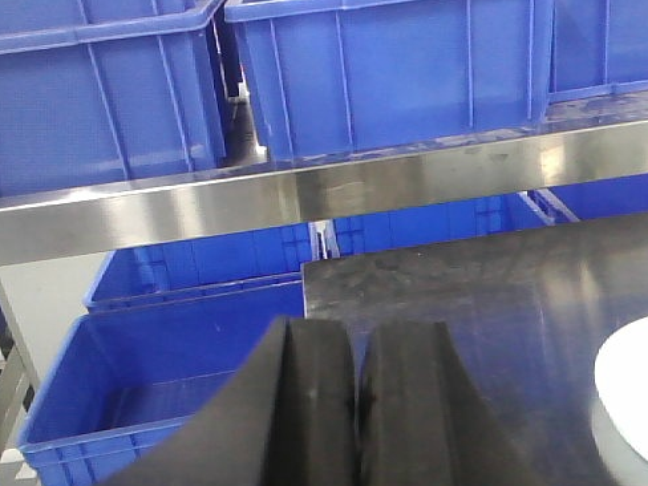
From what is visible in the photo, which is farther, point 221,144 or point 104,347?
point 104,347

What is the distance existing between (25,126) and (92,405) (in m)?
0.57

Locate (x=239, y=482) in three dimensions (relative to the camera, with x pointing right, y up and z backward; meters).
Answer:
(-0.009, -0.025, -0.070)

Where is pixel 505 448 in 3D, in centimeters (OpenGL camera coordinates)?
(2.3, -2.6, -8.4)

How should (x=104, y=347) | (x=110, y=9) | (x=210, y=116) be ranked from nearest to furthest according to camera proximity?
(x=110, y=9) → (x=210, y=116) → (x=104, y=347)

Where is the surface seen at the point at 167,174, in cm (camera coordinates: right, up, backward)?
(-16.3, 7.1, -68.7)

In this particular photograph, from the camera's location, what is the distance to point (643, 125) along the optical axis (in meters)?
0.65

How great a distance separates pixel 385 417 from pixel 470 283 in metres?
0.53

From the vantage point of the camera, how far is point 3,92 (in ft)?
2.10

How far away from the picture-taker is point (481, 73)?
0.68 metres

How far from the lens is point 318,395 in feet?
0.32

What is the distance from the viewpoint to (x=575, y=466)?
40.2 centimetres

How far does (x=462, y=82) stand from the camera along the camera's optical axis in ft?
2.25

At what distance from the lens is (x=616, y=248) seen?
2.058ft

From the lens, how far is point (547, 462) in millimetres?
406

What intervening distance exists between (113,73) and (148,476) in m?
0.63

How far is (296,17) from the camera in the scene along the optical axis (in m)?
0.64

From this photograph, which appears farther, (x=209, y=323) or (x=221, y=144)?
(x=209, y=323)

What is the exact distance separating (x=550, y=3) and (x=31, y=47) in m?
0.50

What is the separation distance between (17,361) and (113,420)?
0.47 m

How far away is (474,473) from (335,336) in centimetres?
4.0

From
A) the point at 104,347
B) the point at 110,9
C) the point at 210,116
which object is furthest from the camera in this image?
the point at 104,347
